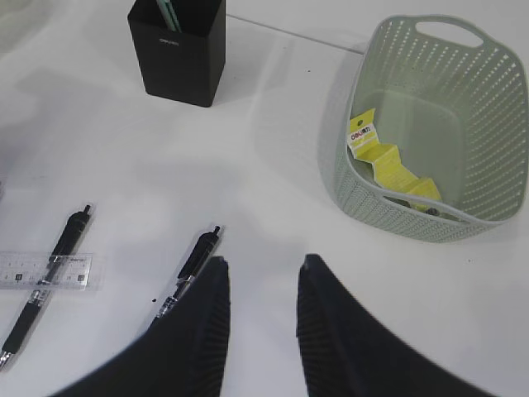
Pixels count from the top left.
best vertical move in the frame to get closer to the pen holder located at <180, 64>: up
Which way the basket located at <449, 99> moves to reach the pen holder located at <180, 64>, left or right in the image: left.
